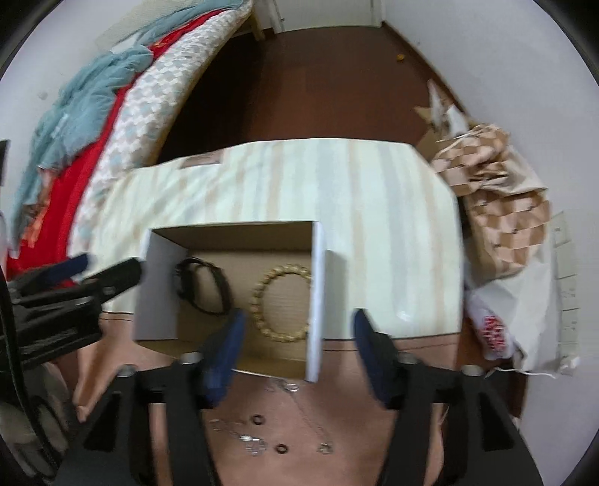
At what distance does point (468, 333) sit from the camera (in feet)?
1.769

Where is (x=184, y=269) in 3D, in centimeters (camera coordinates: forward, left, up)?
(24.1, 12.9, -1.8)

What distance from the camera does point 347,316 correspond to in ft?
0.718

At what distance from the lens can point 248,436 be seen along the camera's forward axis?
19.7 cm

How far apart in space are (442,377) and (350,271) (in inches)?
6.64

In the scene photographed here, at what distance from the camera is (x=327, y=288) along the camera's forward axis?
0.757ft

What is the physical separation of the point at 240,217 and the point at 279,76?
1254 millimetres

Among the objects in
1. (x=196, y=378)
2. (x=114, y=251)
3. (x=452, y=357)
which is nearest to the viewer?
(x=196, y=378)

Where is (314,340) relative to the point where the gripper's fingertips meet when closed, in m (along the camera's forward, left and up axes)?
(0.021, -0.010, -0.023)

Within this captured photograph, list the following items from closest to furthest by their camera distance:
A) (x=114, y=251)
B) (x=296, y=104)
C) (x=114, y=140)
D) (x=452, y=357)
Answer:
(x=452, y=357)
(x=114, y=251)
(x=114, y=140)
(x=296, y=104)

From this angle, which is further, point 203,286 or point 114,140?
point 114,140

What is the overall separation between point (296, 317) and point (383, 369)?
0.528 feet

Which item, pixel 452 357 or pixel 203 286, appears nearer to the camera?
pixel 452 357

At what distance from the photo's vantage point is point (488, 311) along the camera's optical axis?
43.9 cm

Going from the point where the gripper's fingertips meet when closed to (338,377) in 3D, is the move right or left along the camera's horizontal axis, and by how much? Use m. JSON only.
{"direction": "right", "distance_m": 0.039}

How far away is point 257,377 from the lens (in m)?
0.217

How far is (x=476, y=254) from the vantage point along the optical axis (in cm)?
49.1

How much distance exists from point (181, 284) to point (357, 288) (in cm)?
18.6

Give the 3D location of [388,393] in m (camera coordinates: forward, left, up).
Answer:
(0.062, -0.030, -0.046)

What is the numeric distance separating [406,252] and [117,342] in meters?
0.412

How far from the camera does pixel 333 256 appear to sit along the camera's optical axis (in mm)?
238

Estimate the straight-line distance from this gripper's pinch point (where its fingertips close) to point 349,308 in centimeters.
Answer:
10.6

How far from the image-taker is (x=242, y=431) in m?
0.200

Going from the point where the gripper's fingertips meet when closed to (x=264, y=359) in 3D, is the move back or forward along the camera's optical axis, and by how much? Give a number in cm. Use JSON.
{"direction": "forward", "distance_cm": 7.9}

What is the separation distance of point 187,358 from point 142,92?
2.503 ft

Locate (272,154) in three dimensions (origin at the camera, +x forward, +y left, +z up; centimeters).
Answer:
(28.7, 3.4, 13.2)

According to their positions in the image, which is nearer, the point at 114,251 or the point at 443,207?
the point at 443,207
